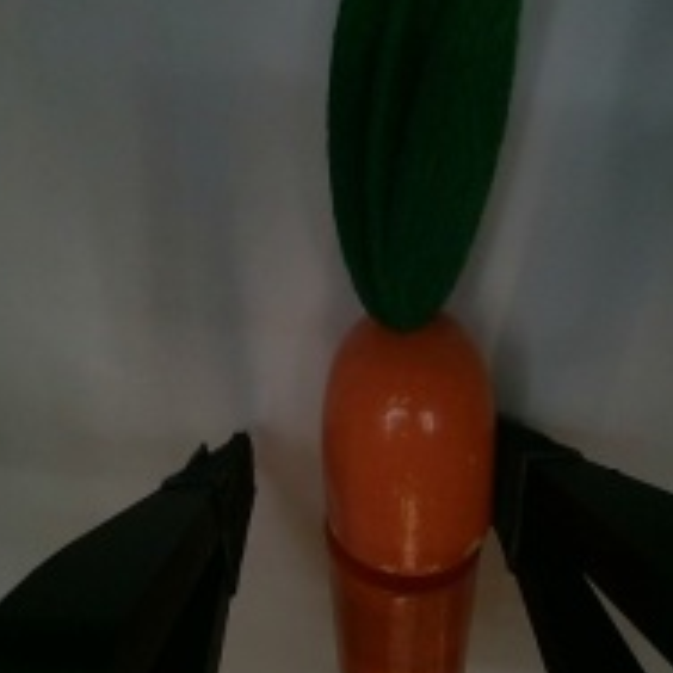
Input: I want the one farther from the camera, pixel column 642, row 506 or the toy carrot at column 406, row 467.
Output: The toy carrot at column 406, row 467 is the farther one.
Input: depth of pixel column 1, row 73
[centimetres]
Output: 14.5 cm from the camera.
